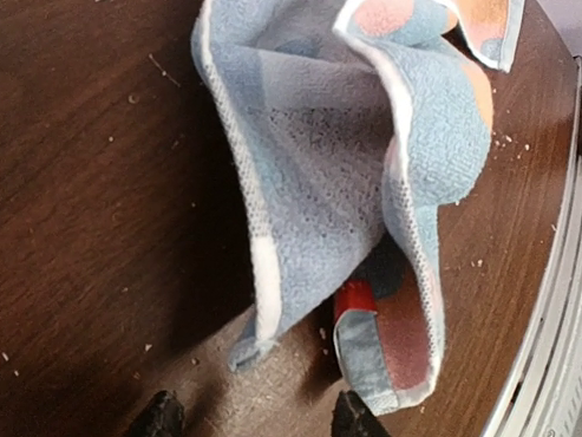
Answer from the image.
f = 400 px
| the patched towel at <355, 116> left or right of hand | right |
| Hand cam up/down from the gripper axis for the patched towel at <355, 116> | up |
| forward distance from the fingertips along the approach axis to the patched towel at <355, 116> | 6.0 centimeters |
